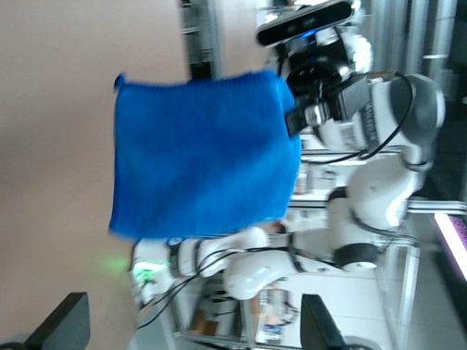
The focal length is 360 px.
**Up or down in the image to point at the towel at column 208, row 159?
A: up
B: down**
A

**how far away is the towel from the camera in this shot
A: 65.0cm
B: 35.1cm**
B

